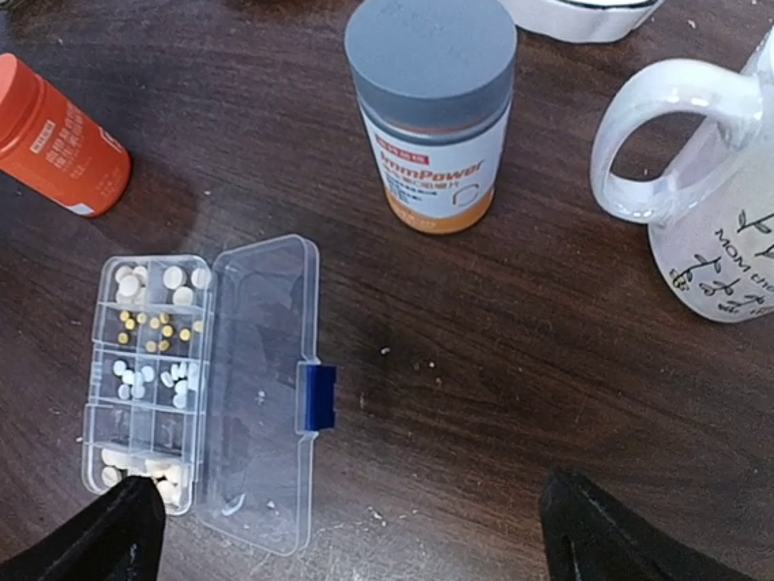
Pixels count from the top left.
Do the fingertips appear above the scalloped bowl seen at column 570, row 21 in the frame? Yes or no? no
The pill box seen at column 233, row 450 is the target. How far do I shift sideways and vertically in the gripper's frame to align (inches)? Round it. left: 2 in, down: 3 in
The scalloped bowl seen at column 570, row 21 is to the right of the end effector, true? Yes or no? yes
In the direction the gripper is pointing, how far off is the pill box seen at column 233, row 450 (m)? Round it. roughly 0.08 m
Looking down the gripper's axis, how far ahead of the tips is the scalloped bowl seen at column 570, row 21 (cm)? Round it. roughly 18 cm
